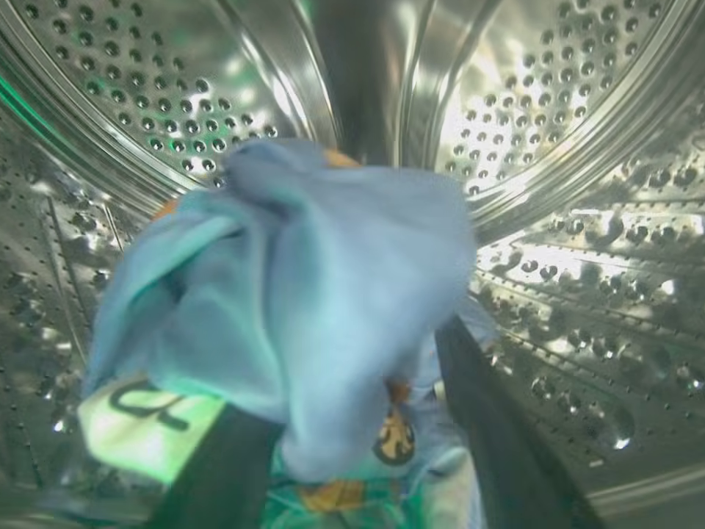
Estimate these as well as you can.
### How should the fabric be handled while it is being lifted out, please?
Grip it firmly and lift slowly, avoiding snags.

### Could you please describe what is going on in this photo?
A two-fingered dark gripper is at a bundle of mostly blue fabric inside a shiny metal drum with many small holes. The fabric also shows patches of green, orange and pale yellow-green, with some dark markings. The bundle looks slightly blurred.

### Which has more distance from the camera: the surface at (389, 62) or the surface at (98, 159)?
the surface at (98, 159)

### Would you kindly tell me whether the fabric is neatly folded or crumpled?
Crumpled

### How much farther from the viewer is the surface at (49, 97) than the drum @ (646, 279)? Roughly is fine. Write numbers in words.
two inches

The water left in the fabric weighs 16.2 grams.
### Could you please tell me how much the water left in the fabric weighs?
16.2 grams

